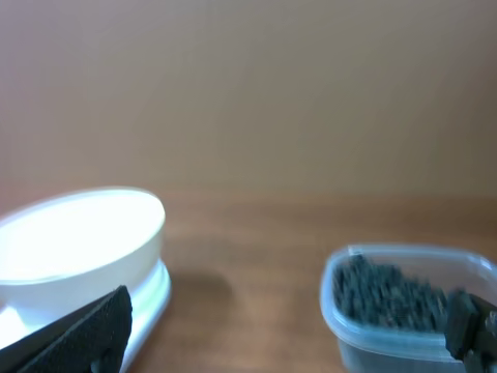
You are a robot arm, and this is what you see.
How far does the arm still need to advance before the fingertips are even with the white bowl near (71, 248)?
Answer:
24.7 centimeters
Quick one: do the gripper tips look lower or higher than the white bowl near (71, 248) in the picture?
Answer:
lower
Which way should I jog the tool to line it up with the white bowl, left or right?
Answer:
left
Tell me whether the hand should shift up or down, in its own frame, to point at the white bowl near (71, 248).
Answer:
down
